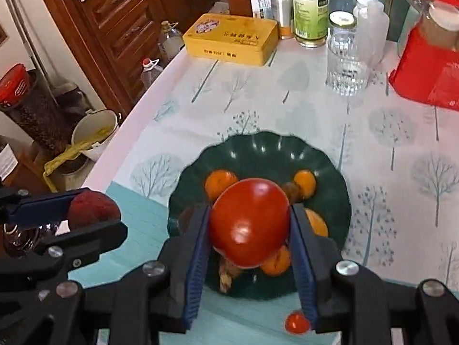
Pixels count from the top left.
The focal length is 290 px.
Suppose this photo were printed on window glass so it reads correctly from indoors. Seen from indoors, is the orange-yellow fruit at (304, 179) to the left or right of the small orange fruit at (219, 179)? Return JSON.
Answer:
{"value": "right"}
To keep a tool well away from the small orange fruit at (219, 179), on which side of the orange-yellow fruit at (304, 179) should it wait, right or left in the image? Return JSON.
Answer:
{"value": "right"}
Suppose a cable pulls the orange-yellow fruit at (304, 179) and the large red tomato at (251, 213) toward the lens at the same speed. Does the large red tomato at (251, 213) arrive first? Return JSON.
Answer:
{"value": "yes"}
